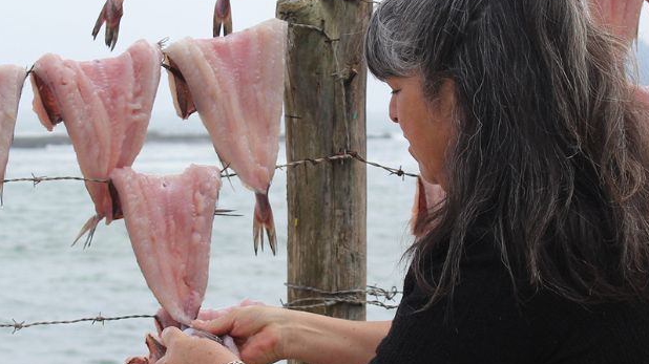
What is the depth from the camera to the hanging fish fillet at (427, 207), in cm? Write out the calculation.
Edges: (426, 181), (418, 238)
True span parallel to the image plane ≈ 14.6 cm
Span in pixels = √((426 − 418)² + (238 − 181)²) = 58 px
Focal length ≈ 1080 px
Distance = focal length × true span ÷ span in pixels = 1080 × 14.6 ÷ 58 = 271.9 cm
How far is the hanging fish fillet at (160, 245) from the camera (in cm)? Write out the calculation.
Edges: (186, 167), (186, 326)
True span parallel to the image plane ≈ 36.7 cm
Span in pixels = 326 − 167 = 159 px
Distance = focal length × true span ÷ span in pixels = 1080 × 36.7 ÷ 159 = 249.3 cm
